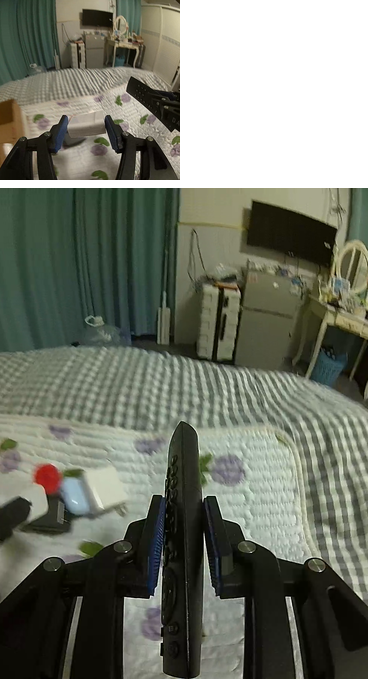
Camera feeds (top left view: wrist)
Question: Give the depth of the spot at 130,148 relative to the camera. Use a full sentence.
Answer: The spot at 130,148 has a depth from the camera of 5 cm.

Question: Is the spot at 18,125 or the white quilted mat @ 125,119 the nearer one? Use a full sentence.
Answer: Comparing how far the spot at 18,125 and the white quilted mat @ 125,119 are from the camera, the nearer is the spot at 18,125.

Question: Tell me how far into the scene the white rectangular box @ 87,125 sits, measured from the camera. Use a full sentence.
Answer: The distance between the lens and the white rectangular box @ 87,125 is 10 cm.

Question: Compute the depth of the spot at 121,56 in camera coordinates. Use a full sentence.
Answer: The spot at 121,56 appears at a camera distance of 203 cm.

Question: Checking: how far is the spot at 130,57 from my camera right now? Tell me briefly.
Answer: The spot at 130,57 sits 218 cm from the camera.

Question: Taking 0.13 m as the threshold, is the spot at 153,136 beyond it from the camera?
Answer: Yes.

